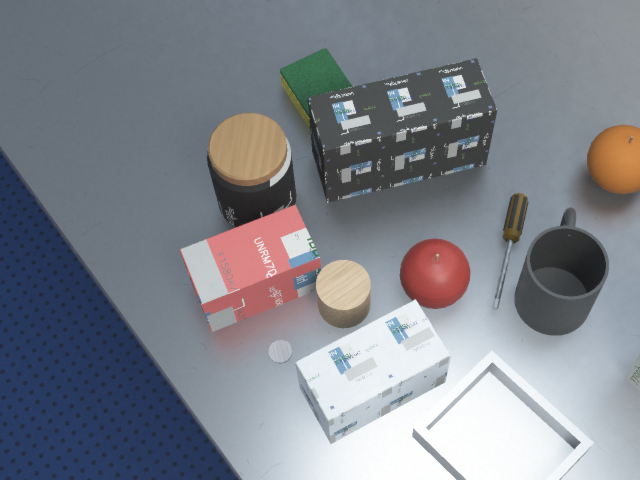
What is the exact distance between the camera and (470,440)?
0.971 m

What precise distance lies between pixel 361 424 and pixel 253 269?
17.5cm

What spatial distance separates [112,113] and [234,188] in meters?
0.229

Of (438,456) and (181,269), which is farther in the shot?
(181,269)

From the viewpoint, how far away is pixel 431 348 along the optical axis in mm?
935

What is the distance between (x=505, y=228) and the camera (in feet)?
3.460

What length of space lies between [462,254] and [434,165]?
0.385ft

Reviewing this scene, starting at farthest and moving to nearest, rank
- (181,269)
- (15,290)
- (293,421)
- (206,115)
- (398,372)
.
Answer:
(15,290) > (206,115) > (181,269) > (293,421) > (398,372)

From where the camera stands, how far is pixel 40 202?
1.105 meters

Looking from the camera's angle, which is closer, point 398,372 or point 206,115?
point 398,372

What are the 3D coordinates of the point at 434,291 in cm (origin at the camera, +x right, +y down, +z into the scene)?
(10.7, 4.8, 98.6)

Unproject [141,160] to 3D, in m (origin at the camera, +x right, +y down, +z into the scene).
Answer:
(-0.190, -0.085, 1.122)

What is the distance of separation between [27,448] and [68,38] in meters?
0.826

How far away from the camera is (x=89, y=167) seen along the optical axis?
3.677 feet

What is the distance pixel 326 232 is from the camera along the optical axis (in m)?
1.075

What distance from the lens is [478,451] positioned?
96.6 centimetres

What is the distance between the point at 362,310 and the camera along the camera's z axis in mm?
1006
